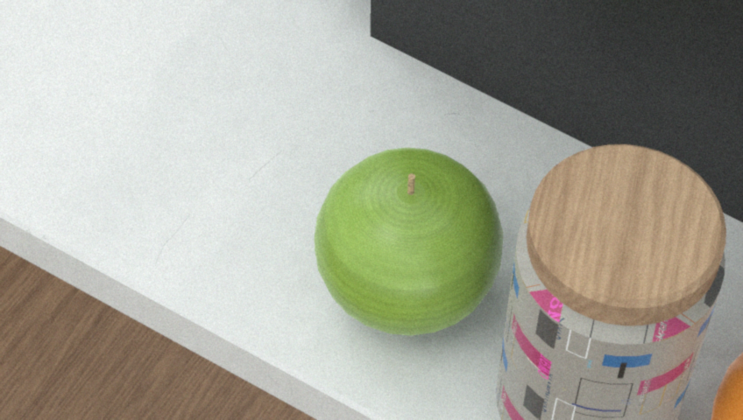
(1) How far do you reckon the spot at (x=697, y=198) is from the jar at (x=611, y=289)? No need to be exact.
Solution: 5 centimetres.
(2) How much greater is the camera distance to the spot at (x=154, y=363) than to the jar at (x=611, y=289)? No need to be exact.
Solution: 115 centimetres.
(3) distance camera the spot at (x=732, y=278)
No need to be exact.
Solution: 70 centimetres.
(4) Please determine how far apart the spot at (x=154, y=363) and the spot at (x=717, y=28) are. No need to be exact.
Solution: 113 centimetres.
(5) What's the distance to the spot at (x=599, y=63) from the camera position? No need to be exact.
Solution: 69 centimetres.
